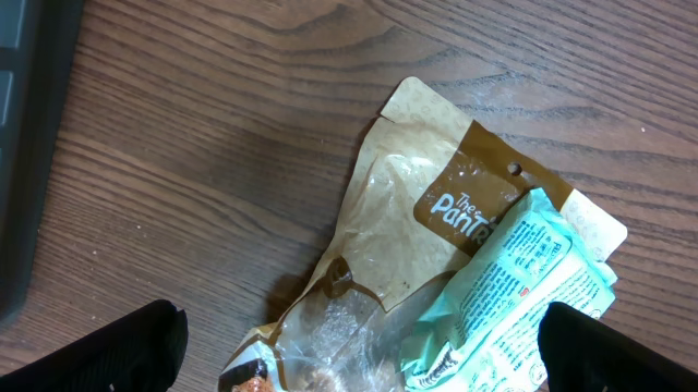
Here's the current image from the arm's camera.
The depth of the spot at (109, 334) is 7.2 cm.
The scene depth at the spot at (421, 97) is 18.9 cm.
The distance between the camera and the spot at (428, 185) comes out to 18.3 cm.
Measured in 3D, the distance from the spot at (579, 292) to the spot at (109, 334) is 19.6 cm.
